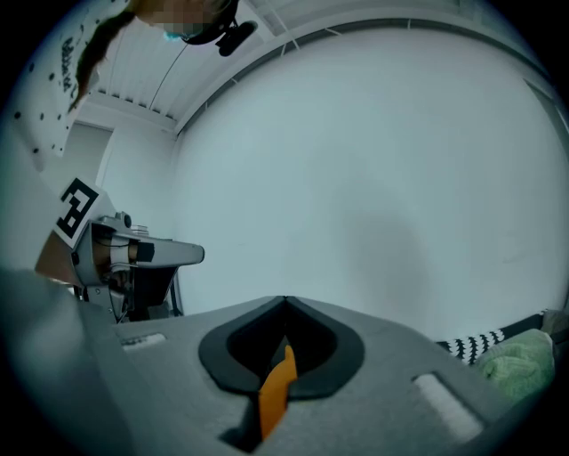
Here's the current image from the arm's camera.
> How far away does the surface at (344, 133) sit from the point where this was shot?
46.8 centimetres
> How far away does the surface at (318, 237) sit from the point where this was shot?
50.5 centimetres
> How far away does the surface at (368, 279) sit from the point where this was shot?
40.5 centimetres
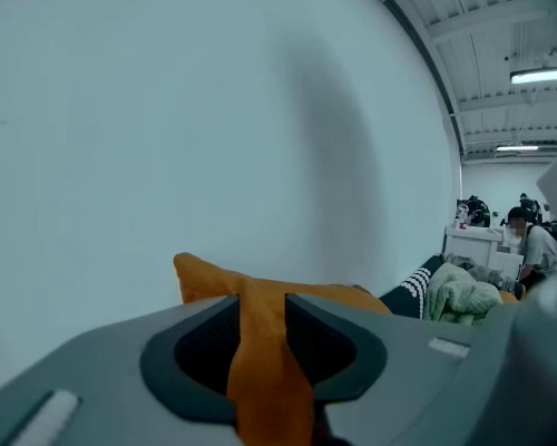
> How far away does the surface at (178, 98) sit from the point where this was shot?
15.9 centimetres
> How far away does the surface at (166, 193) sit from the point where this was shot?
16.7 centimetres
> How far away does the surface at (196, 194) sit from the point where this was shot?
18.4 centimetres
